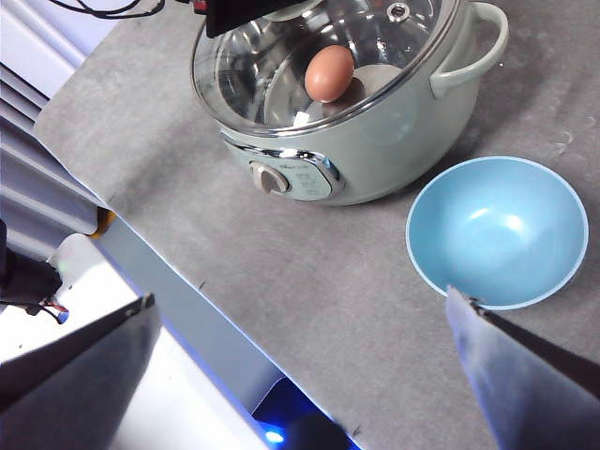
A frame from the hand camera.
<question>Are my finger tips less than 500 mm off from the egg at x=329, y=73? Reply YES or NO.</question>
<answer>YES</answer>
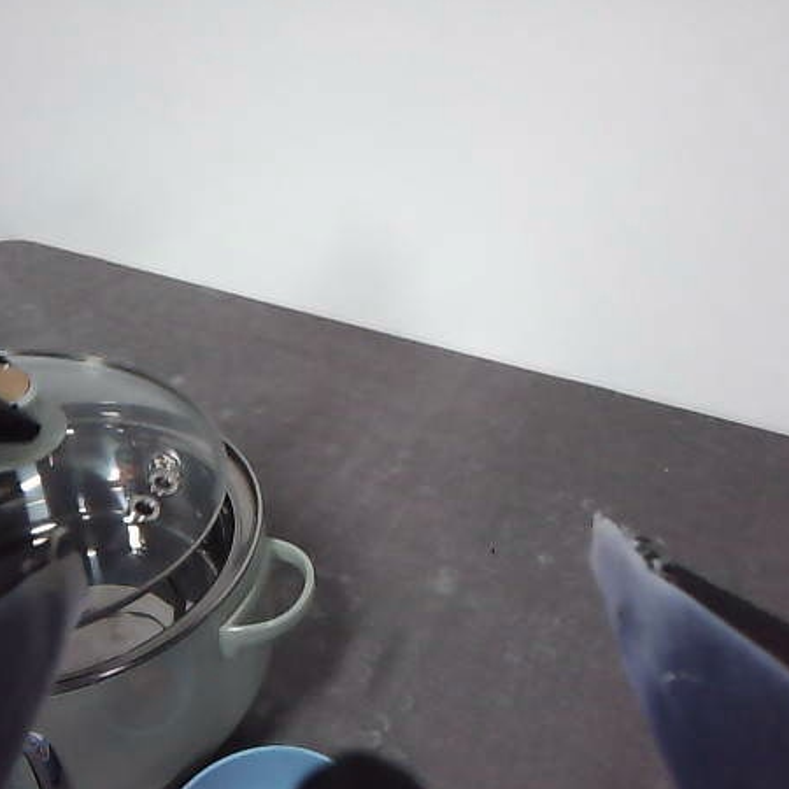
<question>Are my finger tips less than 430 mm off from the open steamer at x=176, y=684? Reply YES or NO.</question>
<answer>YES</answer>
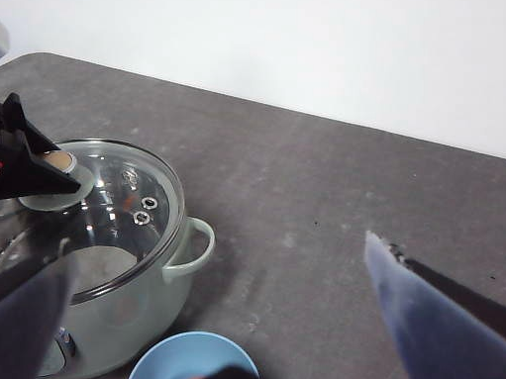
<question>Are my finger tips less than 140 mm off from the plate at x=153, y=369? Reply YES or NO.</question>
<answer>NO</answer>
